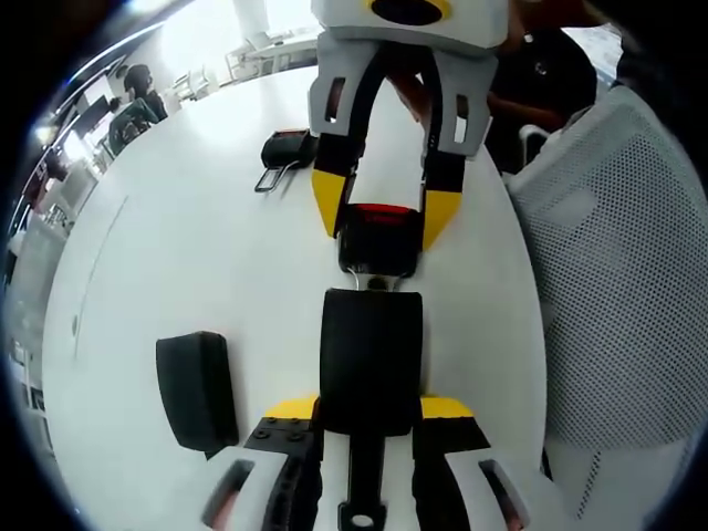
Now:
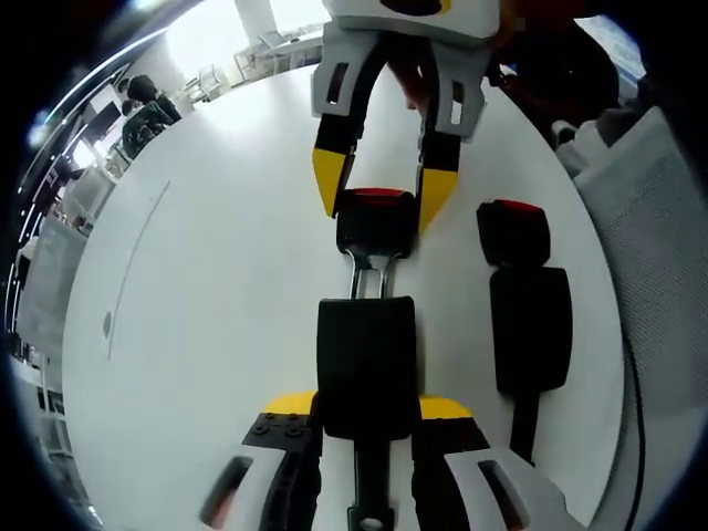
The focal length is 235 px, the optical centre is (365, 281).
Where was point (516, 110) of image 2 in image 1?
hidden
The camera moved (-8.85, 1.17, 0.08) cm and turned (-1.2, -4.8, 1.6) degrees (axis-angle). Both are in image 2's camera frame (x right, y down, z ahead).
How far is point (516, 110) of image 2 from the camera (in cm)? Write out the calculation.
Match in image 1: hidden, so can't triangulate
Estimated depth ≈ 23.3 cm
